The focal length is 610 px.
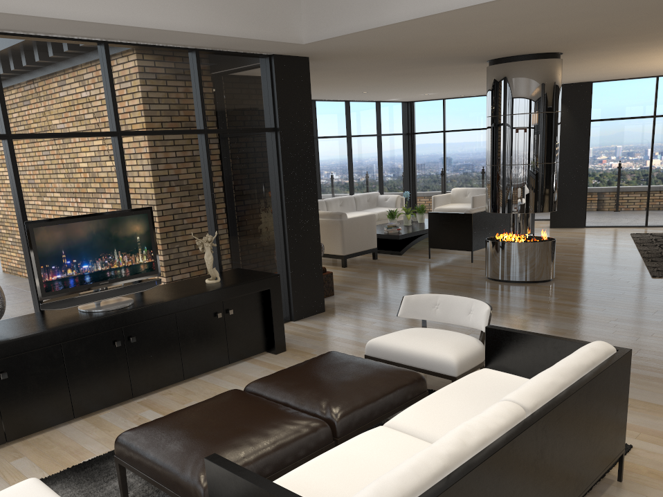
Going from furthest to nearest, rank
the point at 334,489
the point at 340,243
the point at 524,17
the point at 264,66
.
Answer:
the point at 340,243 → the point at 264,66 → the point at 524,17 → the point at 334,489

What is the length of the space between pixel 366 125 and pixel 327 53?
7087 mm

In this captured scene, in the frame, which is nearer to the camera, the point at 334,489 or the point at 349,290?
the point at 334,489

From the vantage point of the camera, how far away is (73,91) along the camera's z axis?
4941 mm

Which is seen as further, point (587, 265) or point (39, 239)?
point (587, 265)

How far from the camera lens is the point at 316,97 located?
459 inches

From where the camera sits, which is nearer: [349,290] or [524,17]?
[524,17]

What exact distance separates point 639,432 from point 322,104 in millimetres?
9842

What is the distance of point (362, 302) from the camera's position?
735 cm

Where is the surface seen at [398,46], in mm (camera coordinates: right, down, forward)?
(658, -1968, 6251)

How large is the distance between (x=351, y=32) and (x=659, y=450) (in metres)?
3.95

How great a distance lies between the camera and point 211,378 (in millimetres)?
5058

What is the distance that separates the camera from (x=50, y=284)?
4.39 m

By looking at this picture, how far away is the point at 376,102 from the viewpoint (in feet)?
44.7

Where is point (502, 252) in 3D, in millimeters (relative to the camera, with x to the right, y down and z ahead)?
(2195, 54, 7888)

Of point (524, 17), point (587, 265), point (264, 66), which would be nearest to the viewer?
point (524, 17)

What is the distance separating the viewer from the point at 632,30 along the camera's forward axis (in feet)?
20.0

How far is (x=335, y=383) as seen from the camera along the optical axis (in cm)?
352

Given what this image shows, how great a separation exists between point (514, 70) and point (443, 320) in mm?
4059

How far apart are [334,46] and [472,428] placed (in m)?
4.61

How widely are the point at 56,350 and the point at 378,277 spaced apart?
5.16m

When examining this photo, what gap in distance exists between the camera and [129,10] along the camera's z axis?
179 inches

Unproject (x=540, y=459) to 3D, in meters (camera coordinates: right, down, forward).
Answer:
(0.83, 0.84, 2.36)
